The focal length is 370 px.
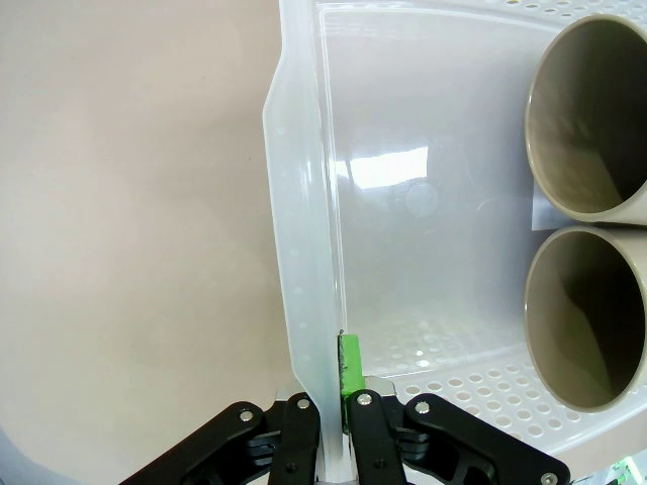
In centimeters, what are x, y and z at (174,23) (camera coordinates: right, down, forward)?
(-8.3, -12.5, 16.6)

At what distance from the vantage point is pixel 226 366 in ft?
0.730

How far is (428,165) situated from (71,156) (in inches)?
8.46

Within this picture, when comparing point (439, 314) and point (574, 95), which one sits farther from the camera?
point (439, 314)

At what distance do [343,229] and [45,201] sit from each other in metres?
0.203

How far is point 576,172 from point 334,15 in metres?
0.144

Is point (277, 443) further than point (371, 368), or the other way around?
point (371, 368)

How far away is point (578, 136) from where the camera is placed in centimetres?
14.7

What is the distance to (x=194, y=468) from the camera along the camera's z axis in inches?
3.01

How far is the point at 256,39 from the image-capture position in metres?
0.168

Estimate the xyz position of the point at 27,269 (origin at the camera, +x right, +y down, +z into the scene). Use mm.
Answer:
(-227, 17, 216)

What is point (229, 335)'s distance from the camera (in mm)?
216

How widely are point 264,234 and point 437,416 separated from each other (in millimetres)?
135

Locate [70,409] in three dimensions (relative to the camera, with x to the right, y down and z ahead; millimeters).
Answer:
(-230, 147, 253)

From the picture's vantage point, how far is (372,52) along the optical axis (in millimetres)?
160

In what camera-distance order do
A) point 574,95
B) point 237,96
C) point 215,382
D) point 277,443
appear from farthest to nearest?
point 215,382 → point 237,96 → point 574,95 → point 277,443

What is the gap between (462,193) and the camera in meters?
0.180

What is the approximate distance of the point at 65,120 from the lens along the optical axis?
184mm

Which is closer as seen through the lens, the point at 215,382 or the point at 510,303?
the point at 510,303

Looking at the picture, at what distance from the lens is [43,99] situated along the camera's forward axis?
7.09 inches

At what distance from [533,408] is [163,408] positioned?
0.247 m

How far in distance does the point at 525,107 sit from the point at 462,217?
69mm

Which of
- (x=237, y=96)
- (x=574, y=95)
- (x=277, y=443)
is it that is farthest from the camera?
(x=237, y=96)
